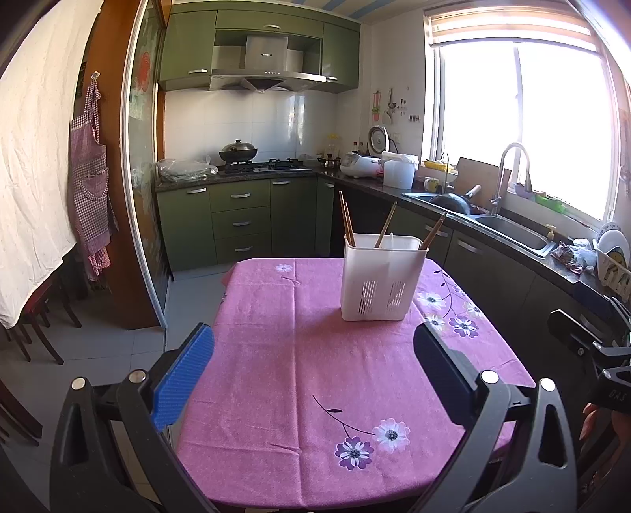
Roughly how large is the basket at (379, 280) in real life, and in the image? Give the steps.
Physical size ≈ 16.2 cm
Edges: (380, 320), (387, 235)
Size in the image = √((387 − 380)² + (320 − 235)²) = 85 px
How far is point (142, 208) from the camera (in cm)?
114.4
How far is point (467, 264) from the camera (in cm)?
83.6
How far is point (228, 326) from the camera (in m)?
0.421
